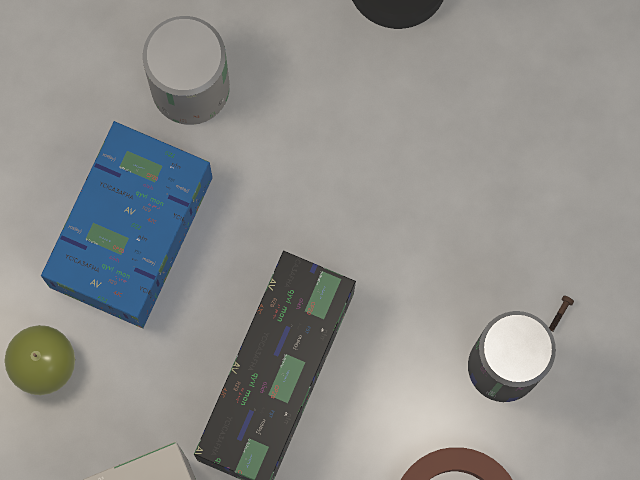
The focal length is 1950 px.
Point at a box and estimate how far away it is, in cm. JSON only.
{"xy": [128, 224], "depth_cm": 174.4}
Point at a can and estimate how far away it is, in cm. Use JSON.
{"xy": [511, 356], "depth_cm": 166.7}
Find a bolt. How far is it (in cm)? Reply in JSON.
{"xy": [561, 311], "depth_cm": 179.0}
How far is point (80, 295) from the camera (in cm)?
174.9
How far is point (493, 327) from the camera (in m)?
1.672
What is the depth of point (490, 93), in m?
1.839
